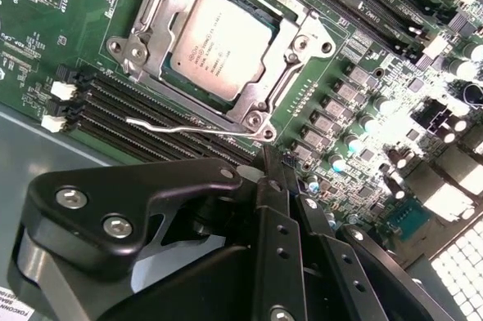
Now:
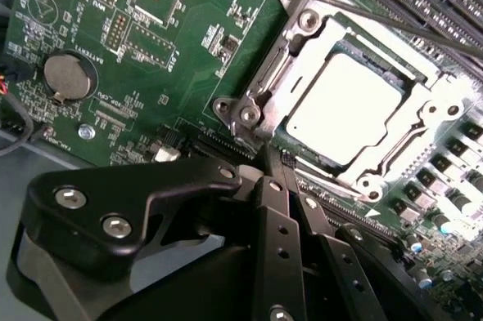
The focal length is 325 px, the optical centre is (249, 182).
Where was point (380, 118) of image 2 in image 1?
[256, 53]
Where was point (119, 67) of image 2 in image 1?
[16, 8]
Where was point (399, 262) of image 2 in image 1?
hidden
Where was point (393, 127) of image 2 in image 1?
[270, 63]
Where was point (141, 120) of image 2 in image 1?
[44, 61]
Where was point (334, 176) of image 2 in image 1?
[223, 113]
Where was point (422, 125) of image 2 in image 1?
[298, 61]
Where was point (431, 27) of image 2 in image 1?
out of view
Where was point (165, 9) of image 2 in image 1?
out of view
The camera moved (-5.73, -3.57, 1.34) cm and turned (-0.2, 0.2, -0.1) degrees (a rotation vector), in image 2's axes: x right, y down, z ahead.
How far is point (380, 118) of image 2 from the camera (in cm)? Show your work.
In image 1: (256, 53)
Lens distortion: small
With the camera's turn undone = (256, 53) rotated by (0.2, -0.2, 0.1) degrees = (255, 52)
Shift in x = 255 - 380 = -125 px
Pixels from centre = 255 - 249 = 6 px
Depth = (focal length · move right - pixels from centre · move ahead) / shift = (325 · (-5.73) - 6 · 1.34) / (-125) = (-1862.25 - 8.04) / (-125) = -1870.29 / (-125) = 15.0 cm
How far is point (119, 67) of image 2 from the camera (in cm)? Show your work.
In image 1: (16, 8)
Lens distortion: small
With the camera's turn undone = (16, 8) rotated by (0.2, -0.2, 0.1) degrees = (14, 6)
Shift in x = 14 - 119 = -105 px
Pixels from centre = 14 - 249 = -235 px
Depth = (focal length · move right - pixels from centre · move ahead) / shift = (325 · (-5.73) - (-235) · 1.34) / (-105) = (-1862.25 - (-314.9)) / (-105) = -1547.35 / (-105) = 14.7 cm
